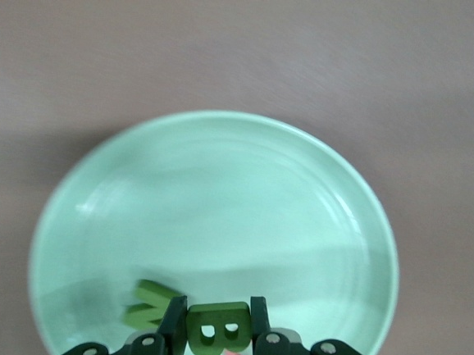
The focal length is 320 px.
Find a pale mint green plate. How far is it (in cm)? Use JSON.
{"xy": [223, 207], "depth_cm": 18.4}
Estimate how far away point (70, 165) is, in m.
0.177
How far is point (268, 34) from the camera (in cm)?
16.6
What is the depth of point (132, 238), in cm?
18.6
